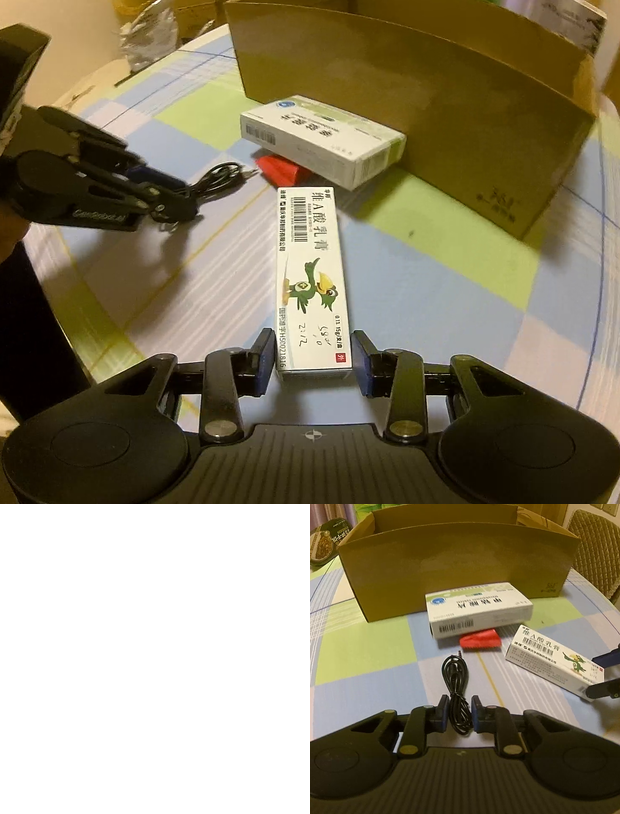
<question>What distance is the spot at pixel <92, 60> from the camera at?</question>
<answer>About 1.152 m</answer>
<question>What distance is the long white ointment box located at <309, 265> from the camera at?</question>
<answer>About 0.176 m</answer>
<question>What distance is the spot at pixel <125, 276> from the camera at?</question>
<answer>About 0.216 m</answer>
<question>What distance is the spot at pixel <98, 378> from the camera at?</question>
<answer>About 0.173 m</answer>
